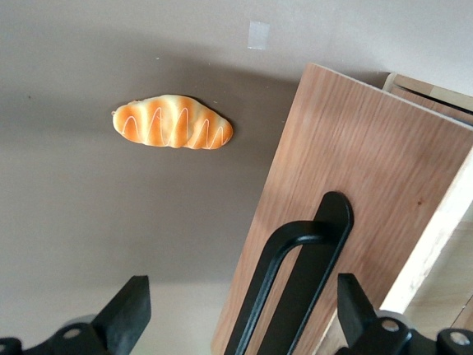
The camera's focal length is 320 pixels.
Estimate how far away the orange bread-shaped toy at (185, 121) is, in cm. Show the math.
True span: about 13.2 cm
Edges: (112, 117), (231, 125)
Apparent span = sqrt((231 - 112)^2 + (125 - 117)^2) = 119 px
Distance = focal length * true span / apparent span = 320 * 13.2 / 119 = 35.5 cm
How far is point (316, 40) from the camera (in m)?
0.403
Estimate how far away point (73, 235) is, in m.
0.412
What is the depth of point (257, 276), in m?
0.180
